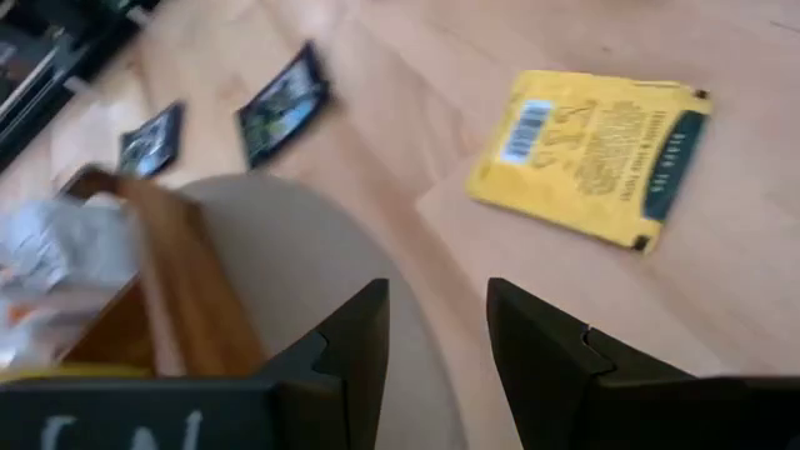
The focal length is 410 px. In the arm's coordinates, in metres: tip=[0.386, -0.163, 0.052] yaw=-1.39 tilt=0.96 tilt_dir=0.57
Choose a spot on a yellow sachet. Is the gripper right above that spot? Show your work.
Yellow sachet: pixel (581, 166)
Where the gripper would land: (497, 339)
Offset right in the picture ~ 0.042 m
Offset up in the picture ~ 0.058 m
Picture right, in the arm's axes = (cos(yaw), sin(yaw)) = (cos(-1.39), sin(-1.39)) = (0.180, -0.984)
Picture up, in the arm's axes = (-sin(yaw), cos(yaw)) = (0.984, 0.180)
Move = offset right * picture right + offset up * picture up = 0.042 * (0.180, -0.984) + 0.058 * (0.984, 0.180) = (0.065, -0.031) m
Target = tip + move = (0.386, -0.163) + (0.065, -0.031) = (0.451, -0.194) m
Distance to move = sqrt(0.065**2 + (-0.031)**2) = 0.072 m
Lined up (within 0.02 m)? 0.072 >= 0.02, so no
